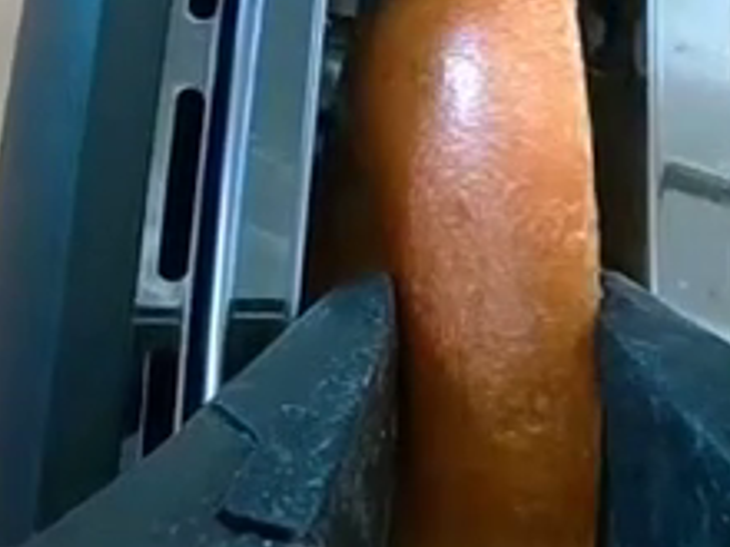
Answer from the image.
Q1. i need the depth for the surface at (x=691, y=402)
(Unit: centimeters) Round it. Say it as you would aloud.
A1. eight centimetres

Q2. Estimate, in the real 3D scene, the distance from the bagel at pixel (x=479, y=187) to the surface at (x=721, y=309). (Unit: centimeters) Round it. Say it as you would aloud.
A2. three centimetres

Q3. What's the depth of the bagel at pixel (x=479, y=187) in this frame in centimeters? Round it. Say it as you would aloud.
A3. ten centimetres

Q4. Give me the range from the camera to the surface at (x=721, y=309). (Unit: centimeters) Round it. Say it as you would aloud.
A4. eleven centimetres

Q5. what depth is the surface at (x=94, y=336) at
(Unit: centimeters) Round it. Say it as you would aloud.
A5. ten centimetres

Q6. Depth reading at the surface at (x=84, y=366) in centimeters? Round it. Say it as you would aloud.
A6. ten centimetres

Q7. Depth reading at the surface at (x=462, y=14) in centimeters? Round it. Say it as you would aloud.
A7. ten centimetres

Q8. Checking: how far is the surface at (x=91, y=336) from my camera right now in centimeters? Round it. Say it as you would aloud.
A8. ten centimetres

